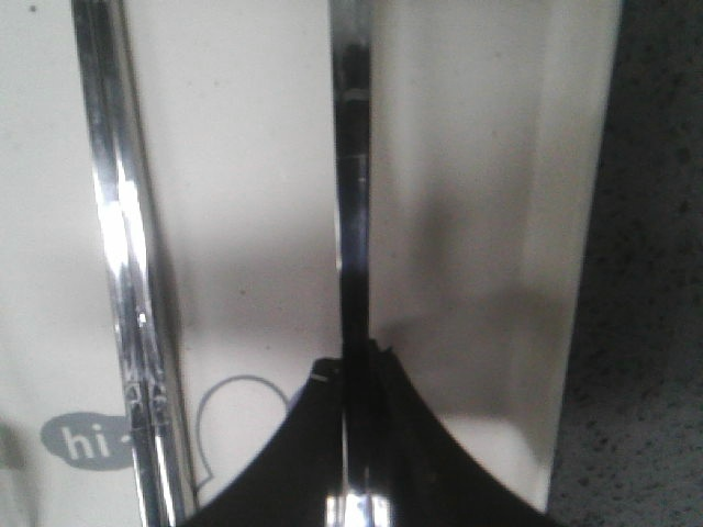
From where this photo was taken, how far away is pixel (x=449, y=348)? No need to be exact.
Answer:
The depth of pixel (x=449, y=348) is 13 cm.
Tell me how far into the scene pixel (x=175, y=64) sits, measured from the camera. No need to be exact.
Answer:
Along the camera's viewing axis, pixel (x=175, y=64) is 11 cm out.
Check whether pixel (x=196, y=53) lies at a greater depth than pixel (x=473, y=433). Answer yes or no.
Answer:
no
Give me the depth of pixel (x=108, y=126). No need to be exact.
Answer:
The range from the camera to pixel (x=108, y=126) is 12 cm.
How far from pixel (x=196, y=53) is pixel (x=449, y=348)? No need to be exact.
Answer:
Taking depth into account, pixel (x=449, y=348) and pixel (x=196, y=53) are 9 cm apart.
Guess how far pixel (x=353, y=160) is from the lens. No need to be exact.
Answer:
From the lens, pixel (x=353, y=160) is about 10 cm away.
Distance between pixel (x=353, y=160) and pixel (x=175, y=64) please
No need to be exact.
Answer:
The actual distance between pixel (x=353, y=160) and pixel (x=175, y=64) is close to 5 cm.
